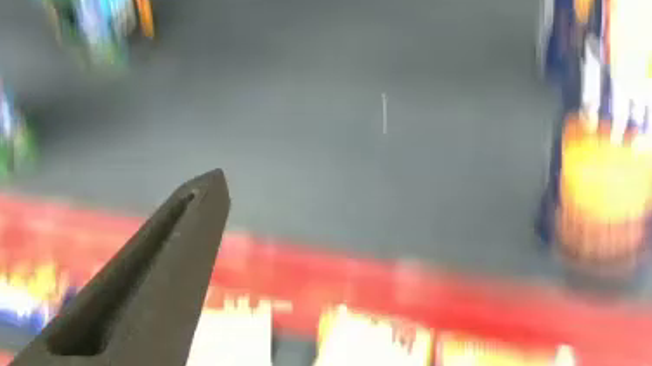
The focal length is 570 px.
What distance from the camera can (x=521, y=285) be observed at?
0.27 meters

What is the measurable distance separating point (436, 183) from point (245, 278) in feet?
0.39

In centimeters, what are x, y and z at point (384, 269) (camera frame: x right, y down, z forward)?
(3.0, 4.4, 28.5)

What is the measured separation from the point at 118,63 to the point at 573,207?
1.082ft

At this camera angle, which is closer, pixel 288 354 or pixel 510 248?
pixel 510 248

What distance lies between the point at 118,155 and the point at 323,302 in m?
0.16

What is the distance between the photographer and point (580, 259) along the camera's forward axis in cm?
25.6

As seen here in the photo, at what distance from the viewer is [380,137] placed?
13.39 inches

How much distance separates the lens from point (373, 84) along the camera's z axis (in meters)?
0.37

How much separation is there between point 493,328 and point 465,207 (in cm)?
6.5

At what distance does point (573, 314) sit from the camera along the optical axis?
261 mm

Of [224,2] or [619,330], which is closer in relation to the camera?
[619,330]

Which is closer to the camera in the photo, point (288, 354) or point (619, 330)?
point (619, 330)

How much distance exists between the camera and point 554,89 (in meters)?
0.34

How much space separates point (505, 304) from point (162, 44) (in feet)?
1.00

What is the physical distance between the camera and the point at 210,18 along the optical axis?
0.45 meters

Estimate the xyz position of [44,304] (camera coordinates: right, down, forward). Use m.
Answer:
(-0.358, 0.158, 0.774)

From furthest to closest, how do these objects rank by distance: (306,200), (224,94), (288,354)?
(288,354)
(224,94)
(306,200)

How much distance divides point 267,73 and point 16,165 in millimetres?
164

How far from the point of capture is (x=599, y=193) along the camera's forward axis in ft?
0.71

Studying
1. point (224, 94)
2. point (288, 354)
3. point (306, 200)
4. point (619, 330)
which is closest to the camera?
point (619, 330)

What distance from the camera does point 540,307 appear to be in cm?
26.4

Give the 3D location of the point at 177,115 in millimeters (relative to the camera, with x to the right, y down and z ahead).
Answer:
(-93, -42, 381)
